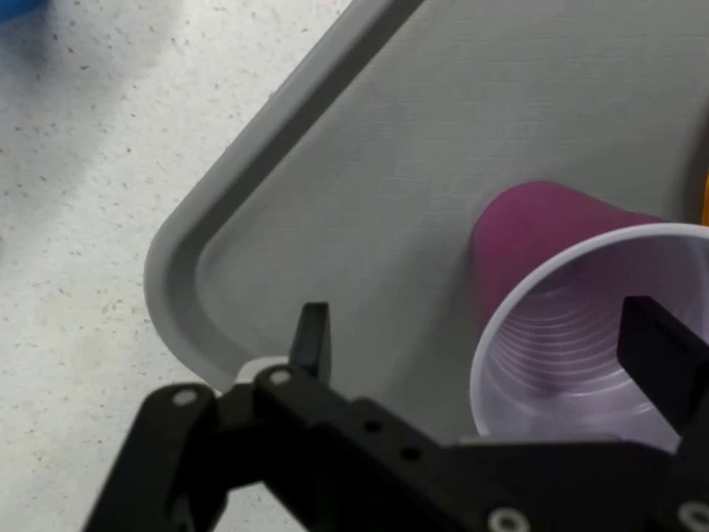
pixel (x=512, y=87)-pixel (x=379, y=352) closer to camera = pixel (x=512, y=87)
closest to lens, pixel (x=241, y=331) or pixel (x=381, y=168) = pixel (x=381, y=168)
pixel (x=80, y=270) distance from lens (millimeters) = 282
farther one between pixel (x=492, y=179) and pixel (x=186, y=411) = pixel (x=492, y=179)
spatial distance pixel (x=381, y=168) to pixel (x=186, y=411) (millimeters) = 169
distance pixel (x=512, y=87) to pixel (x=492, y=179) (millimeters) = 41
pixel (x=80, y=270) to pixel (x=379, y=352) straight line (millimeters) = 160
